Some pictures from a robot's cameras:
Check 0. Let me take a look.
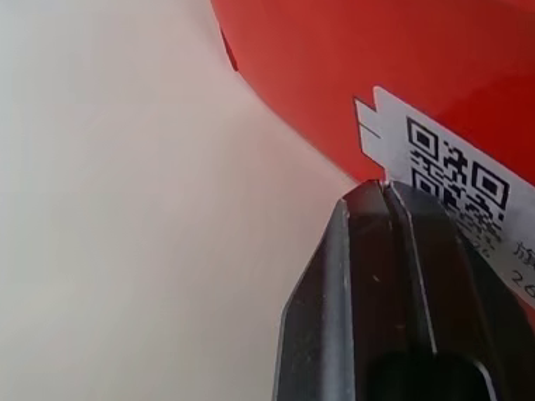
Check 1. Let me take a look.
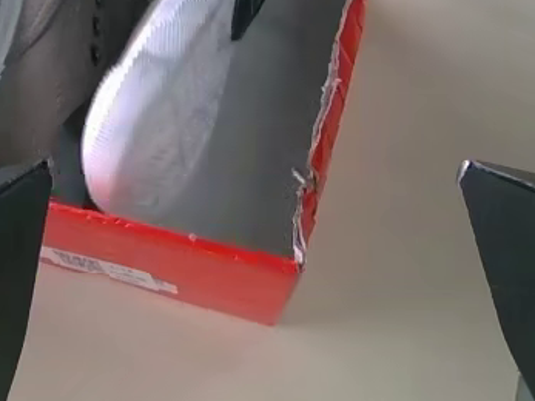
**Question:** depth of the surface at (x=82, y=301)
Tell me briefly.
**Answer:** Estimated at 24cm.

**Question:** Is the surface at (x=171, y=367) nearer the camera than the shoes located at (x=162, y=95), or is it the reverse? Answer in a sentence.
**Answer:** The nearer one is the shoes located at (x=162, y=95).

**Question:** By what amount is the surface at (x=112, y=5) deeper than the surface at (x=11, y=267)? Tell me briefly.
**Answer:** Roughly 17cm farther from the camera.

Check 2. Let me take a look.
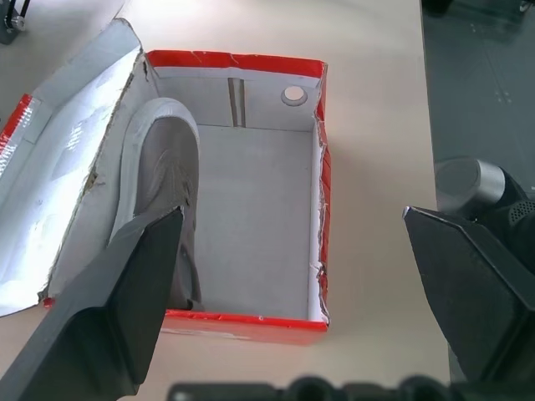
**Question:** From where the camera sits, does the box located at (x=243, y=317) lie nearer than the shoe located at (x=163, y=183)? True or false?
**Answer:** True.

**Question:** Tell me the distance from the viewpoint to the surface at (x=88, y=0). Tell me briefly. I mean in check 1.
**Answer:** Somewhere near 24cm.

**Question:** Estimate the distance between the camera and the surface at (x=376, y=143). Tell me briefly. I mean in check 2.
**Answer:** Maybe 29cm.

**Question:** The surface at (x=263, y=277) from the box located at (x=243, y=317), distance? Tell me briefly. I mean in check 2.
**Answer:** Around 7cm, point to point.

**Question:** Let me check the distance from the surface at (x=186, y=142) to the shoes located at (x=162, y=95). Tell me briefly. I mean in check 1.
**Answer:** About 3cm.

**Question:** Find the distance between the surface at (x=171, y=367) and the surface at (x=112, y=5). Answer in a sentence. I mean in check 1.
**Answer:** I'd say 15cm.

